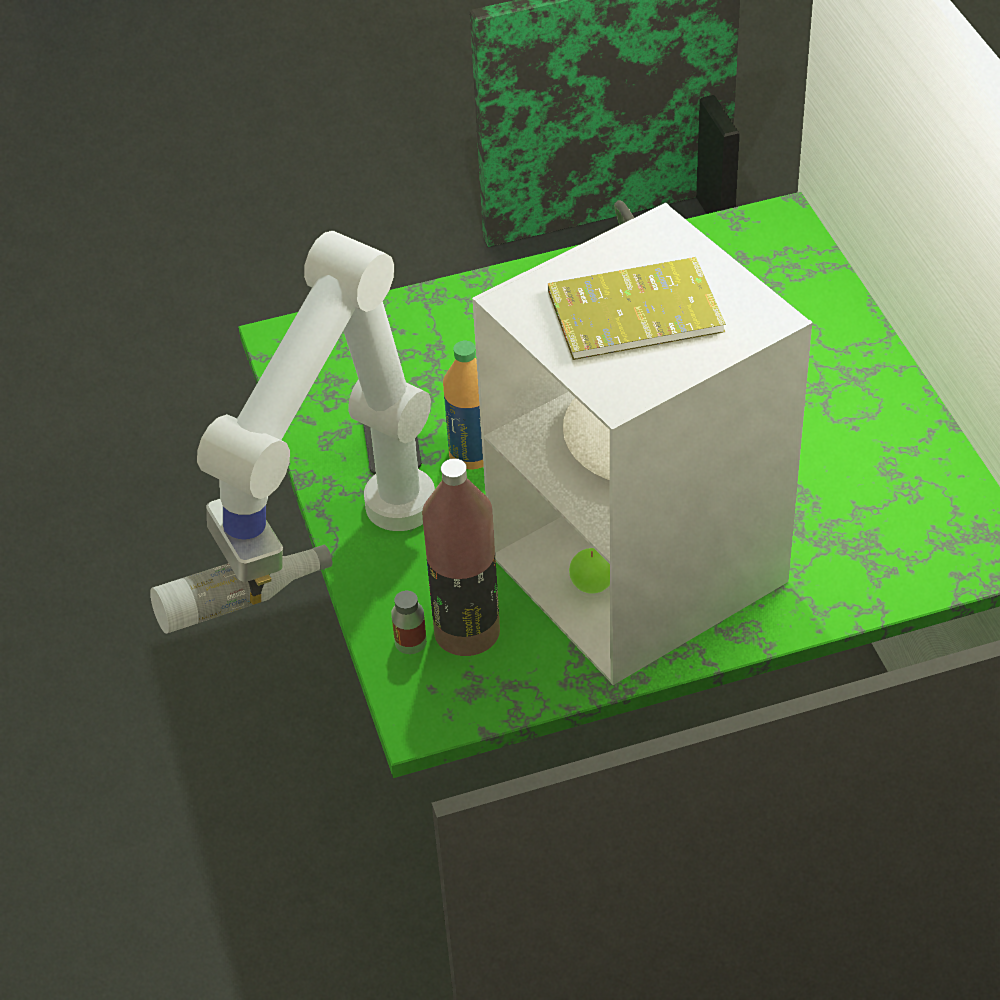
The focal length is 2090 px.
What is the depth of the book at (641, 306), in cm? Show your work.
Real size ≈ 18.6 cm
Opposite edges: (559, 321), (711, 294)
Apparent size = sqrt((711 - 559)^2 + (321 - 294)^2) = 154 px
Distance from the camera = focal length * real size / apparent size = 2090 * 18.6 / 154 = 252.4 cm
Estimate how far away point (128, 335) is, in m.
4.21
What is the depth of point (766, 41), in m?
4.81
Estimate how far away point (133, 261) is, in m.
4.37
